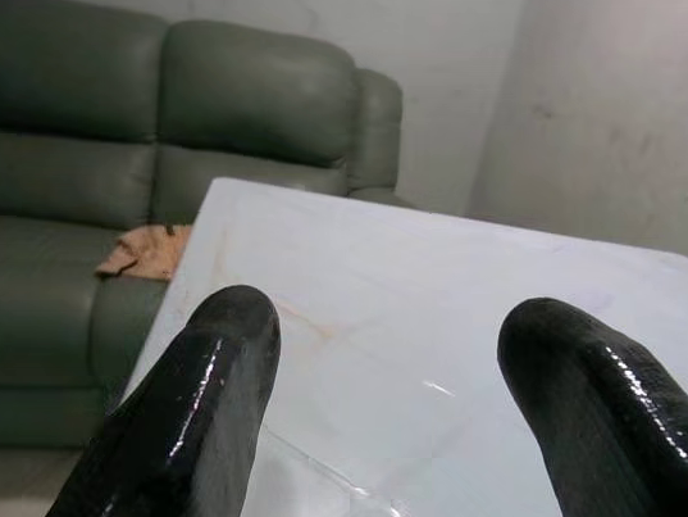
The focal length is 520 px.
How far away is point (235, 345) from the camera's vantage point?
0.077 meters

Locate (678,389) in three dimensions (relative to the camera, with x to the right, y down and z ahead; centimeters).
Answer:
(4.5, 1.8, 6.8)

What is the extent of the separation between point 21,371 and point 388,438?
85.4cm

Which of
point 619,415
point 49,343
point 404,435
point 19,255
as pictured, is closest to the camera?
point 619,415

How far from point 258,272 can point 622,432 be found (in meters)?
0.420

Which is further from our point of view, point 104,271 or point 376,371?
point 104,271

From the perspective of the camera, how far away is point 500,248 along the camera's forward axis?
0.801 m

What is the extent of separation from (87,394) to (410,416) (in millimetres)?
842

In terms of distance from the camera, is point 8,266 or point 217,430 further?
point 8,266

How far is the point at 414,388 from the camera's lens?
0.344 meters

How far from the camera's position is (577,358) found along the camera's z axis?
0.251ft

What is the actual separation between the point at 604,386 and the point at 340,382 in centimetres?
27.5

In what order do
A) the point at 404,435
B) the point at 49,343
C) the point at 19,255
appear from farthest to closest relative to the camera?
1. the point at 19,255
2. the point at 49,343
3. the point at 404,435

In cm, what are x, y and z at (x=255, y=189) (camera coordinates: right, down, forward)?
(-13.5, -10.6, 80.7)

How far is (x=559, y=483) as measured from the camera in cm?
8.2

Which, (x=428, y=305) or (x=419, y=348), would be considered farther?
(x=428, y=305)

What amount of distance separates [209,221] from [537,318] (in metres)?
0.520

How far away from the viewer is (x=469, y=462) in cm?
28.6

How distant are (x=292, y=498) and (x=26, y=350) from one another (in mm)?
832

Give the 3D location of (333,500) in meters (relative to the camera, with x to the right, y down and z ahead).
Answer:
(-0.005, 0.115, 0.243)

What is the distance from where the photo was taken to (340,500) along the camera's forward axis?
0.244m

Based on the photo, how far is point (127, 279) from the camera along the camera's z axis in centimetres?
96.3

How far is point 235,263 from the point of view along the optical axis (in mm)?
477
